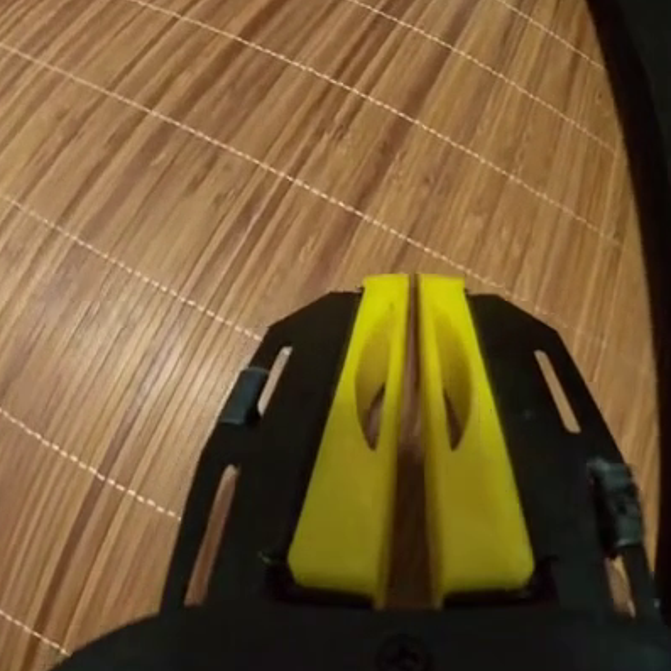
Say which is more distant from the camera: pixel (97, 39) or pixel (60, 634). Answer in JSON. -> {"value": "pixel (97, 39)"}
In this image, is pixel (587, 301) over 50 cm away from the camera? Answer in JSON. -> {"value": false}
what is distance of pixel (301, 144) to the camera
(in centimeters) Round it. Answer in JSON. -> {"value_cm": 28}
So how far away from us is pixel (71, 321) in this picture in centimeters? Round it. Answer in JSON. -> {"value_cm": 25}
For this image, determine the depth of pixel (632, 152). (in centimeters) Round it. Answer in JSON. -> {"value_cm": 33}
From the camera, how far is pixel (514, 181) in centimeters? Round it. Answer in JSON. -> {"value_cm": 30}
